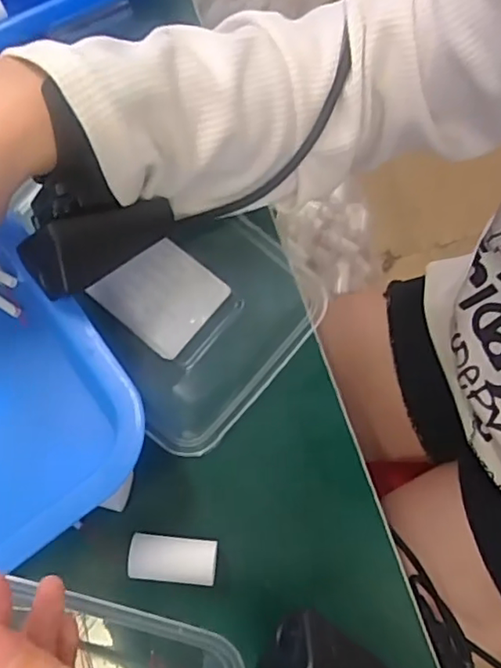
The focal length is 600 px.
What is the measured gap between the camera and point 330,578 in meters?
0.28

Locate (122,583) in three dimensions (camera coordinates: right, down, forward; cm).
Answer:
(-6.0, 11.7, 27.0)

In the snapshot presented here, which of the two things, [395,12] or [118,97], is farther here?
[395,12]

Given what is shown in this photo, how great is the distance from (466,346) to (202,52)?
0.28 meters

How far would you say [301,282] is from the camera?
0.32 meters

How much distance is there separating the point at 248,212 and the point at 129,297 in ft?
0.26

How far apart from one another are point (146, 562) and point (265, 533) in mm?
59

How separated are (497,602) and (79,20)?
0.49 metres

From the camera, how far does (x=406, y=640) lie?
0.27 meters

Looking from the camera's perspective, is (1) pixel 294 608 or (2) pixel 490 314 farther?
(2) pixel 490 314

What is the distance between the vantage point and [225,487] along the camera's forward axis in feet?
0.97

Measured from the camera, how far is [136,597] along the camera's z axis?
0.876ft

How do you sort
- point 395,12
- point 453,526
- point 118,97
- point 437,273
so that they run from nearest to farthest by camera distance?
point 118,97, point 395,12, point 453,526, point 437,273

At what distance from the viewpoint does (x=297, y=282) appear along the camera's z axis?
32.3 centimetres

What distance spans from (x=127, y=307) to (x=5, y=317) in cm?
6.1

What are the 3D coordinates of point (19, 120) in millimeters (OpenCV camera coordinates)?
(-87, -79, 231)

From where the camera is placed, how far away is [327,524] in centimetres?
29.3

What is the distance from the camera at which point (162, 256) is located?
322 millimetres

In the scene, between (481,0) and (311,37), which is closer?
(481,0)

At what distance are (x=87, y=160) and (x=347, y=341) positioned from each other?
1.111ft

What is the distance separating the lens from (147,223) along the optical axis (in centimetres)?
28.8

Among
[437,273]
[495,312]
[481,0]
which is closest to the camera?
[481,0]

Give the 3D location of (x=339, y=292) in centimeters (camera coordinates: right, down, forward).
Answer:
(11.3, -5.1, 78.3)
